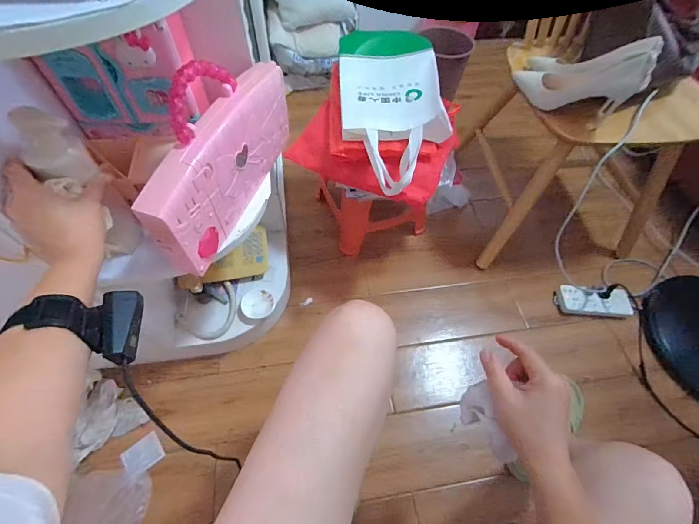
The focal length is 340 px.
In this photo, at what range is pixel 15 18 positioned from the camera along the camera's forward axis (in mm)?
246

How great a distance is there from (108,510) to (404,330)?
2.268 feet

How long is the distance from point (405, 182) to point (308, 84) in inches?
41.41

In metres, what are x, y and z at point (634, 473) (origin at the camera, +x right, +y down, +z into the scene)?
(0.284, 0.211, 0.340)

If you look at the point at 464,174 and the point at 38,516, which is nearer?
the point at 38,516

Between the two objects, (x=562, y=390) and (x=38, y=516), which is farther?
(x=562, y=390)

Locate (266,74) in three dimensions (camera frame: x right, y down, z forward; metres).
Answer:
(-0.128, -0.290, 0.527)

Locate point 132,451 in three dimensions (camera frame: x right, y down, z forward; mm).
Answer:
(-461, 404, 724)

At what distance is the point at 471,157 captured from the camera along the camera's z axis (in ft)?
4.306

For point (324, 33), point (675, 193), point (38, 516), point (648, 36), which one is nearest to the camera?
point (38, 516)

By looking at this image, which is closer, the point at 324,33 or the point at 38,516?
the point at 38,516

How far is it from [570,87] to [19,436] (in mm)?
938

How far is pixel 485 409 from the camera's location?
1.233 ft

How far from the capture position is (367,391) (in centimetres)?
37.6

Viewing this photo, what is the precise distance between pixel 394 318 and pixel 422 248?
0.261 metres

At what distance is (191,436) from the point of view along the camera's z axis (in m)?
0.727

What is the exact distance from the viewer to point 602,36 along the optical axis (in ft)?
2.285

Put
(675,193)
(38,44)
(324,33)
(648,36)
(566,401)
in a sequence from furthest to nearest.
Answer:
(324,33), (675,193), (648,36), (566,401), (38,44)

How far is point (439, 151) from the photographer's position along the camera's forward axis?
0.692 m

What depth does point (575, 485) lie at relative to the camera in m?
0.312

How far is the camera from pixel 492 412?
36.6 centimetres

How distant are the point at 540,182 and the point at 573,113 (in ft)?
0.560

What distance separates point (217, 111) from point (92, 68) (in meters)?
0.164
